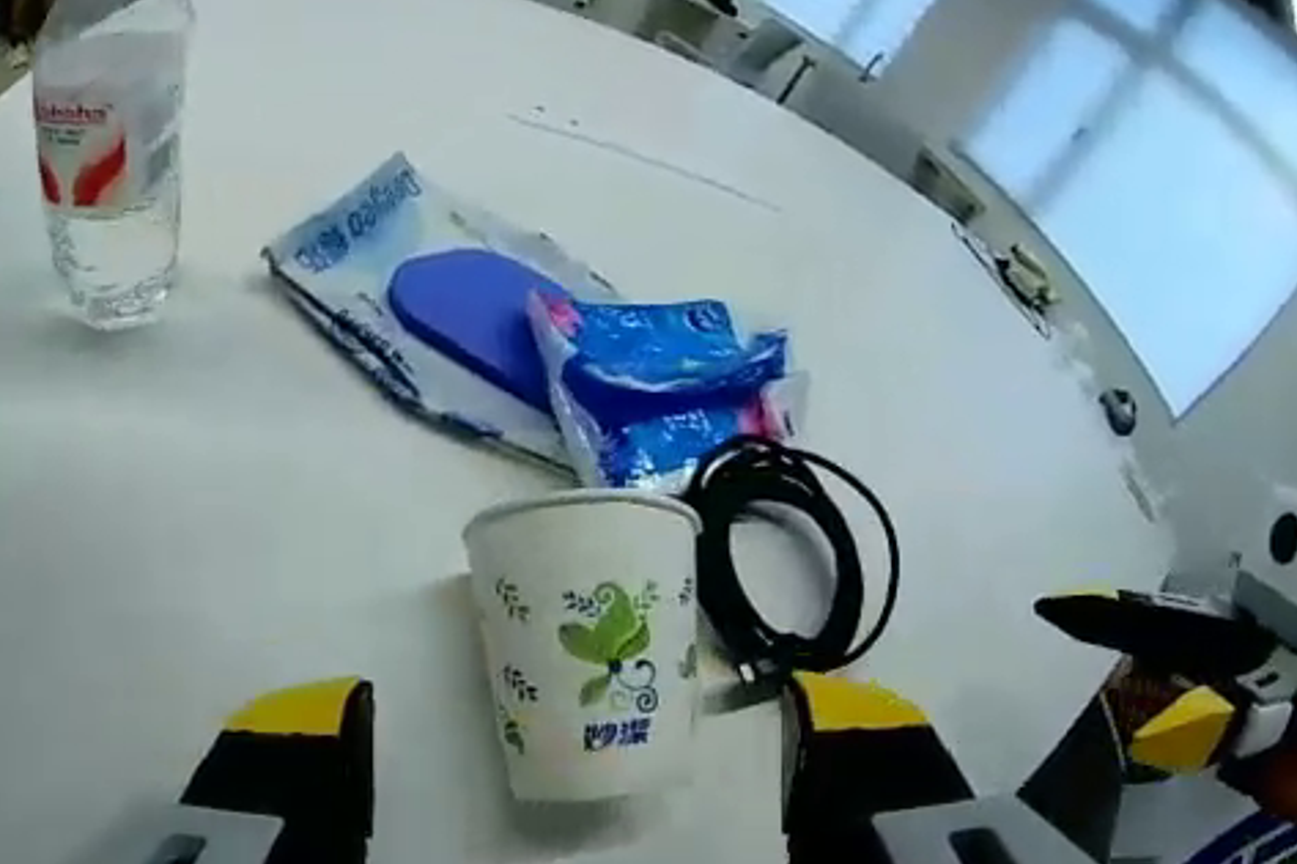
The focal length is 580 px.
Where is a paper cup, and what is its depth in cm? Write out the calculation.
Position in the image: (582, 574)
Opposite edges: (483, 645), (695, 645)
Apparent size = 695 − 483 = 212 px
True size ≈ 5.6 cm
Depth = focal length × true size / apparent size = 580 × 5.6 / 212 = 15.3 cm
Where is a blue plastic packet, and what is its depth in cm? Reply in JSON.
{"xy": [656, 382], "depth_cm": 23.1}
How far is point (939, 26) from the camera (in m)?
2.092
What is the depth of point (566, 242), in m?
0.340
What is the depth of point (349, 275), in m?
0.234
